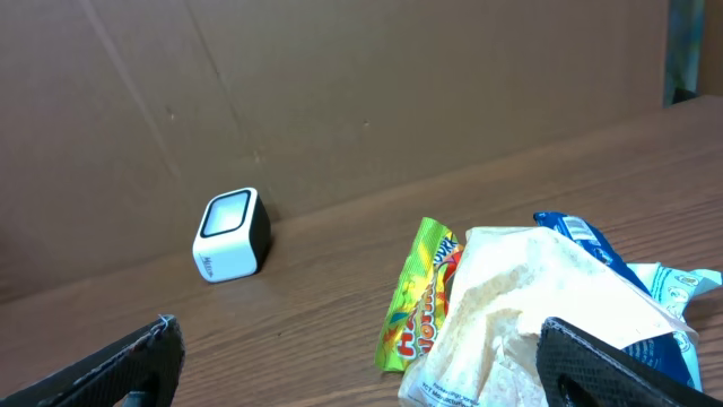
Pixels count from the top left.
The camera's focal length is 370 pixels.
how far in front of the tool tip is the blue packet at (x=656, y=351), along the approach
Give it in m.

0.068 metres

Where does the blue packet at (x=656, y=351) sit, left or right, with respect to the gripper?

right

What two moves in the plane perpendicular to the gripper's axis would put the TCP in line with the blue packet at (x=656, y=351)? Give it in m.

0.154 metres right and 0.077 metres down

